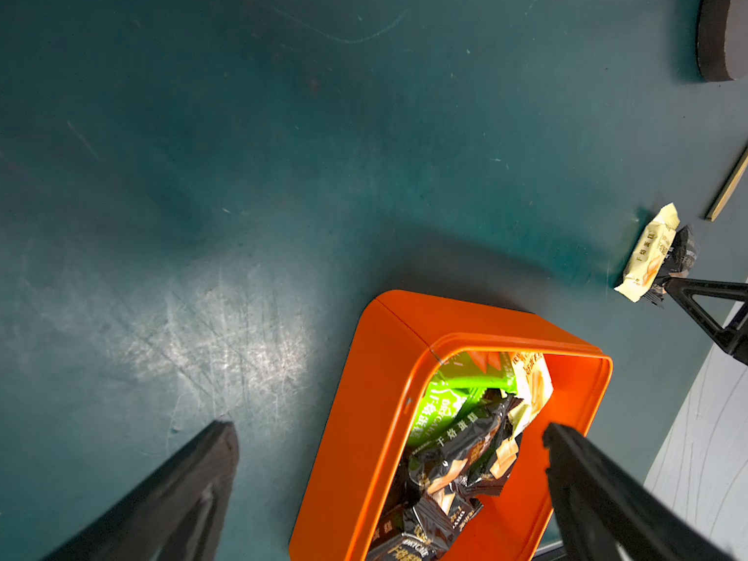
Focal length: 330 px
> Which way must you shift to be aligned with the pale yellow packet near 655,241: left or right?
right
> Tell me how much farther the gripper must advance to line up with the pale yellow packet near 655,241.
~220 mm
